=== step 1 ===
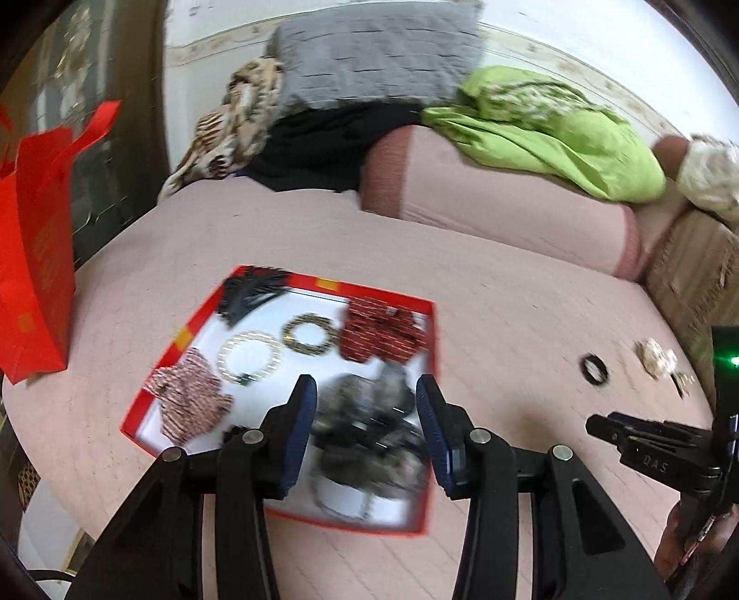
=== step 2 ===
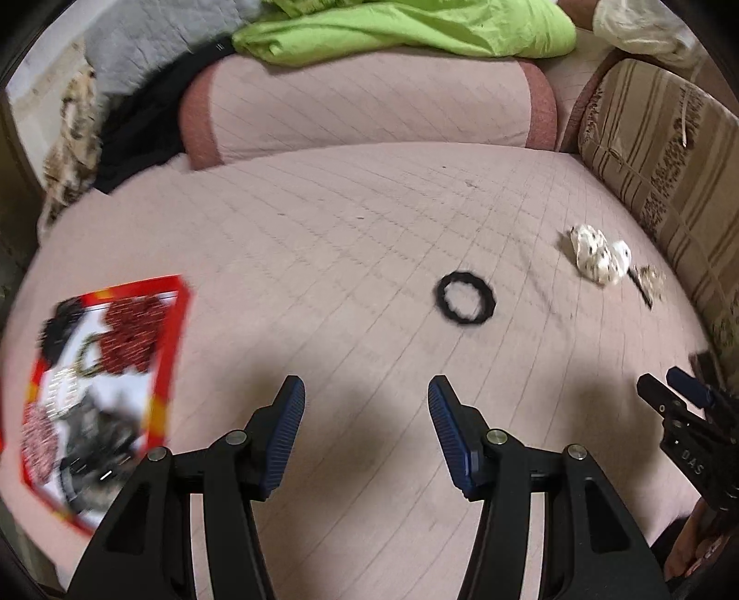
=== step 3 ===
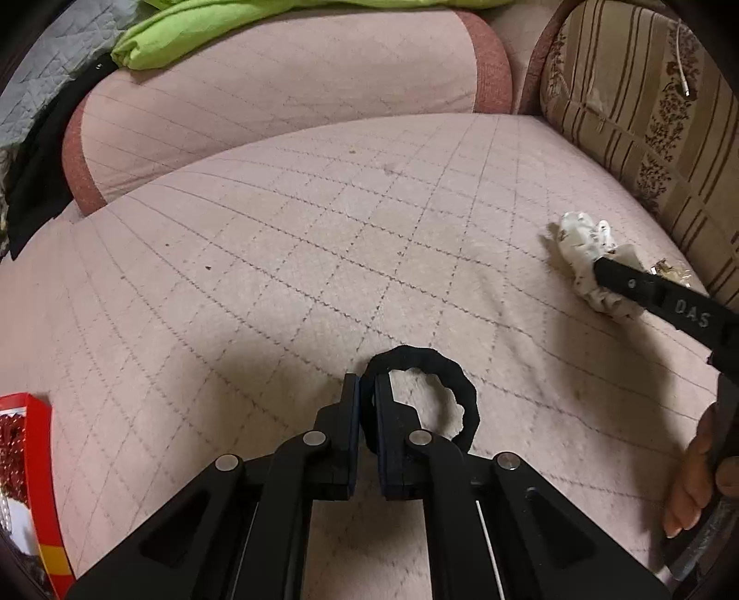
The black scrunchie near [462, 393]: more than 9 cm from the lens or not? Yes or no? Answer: Yes.
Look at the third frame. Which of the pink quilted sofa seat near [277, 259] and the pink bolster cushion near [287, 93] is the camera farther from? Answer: pink bolster cushion
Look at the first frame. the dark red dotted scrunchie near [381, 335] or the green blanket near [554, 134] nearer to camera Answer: dark red dotted scrunchie
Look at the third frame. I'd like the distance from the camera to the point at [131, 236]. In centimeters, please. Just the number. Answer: 20.6
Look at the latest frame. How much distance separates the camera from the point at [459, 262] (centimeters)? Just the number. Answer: 17.2
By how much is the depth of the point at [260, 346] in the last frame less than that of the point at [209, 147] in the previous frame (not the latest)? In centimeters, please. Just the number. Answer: 27.3
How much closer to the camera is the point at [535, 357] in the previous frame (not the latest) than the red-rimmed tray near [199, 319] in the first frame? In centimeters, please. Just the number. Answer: 7.1
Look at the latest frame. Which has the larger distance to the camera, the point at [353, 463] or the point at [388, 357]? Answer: point at [388, 357]
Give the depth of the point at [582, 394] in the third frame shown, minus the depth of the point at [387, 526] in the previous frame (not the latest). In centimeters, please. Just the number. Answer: -2.3
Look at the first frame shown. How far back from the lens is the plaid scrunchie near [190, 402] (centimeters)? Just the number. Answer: 20.0
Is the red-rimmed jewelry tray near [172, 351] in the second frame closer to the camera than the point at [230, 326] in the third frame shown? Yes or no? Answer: No.
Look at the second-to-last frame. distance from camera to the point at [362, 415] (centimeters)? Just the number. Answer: 19.4
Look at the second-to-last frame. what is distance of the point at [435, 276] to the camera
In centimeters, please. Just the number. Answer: 26.3
